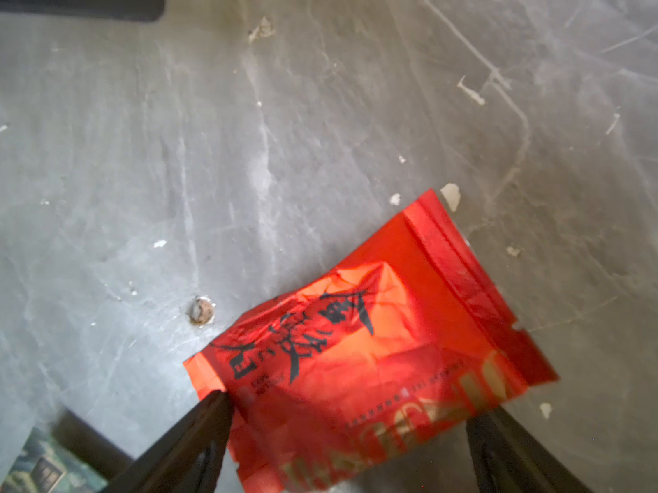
What distance lies between the red sachet near column 367, row 333 and the tips of the gripper (inches)? approx. 1.3 inches
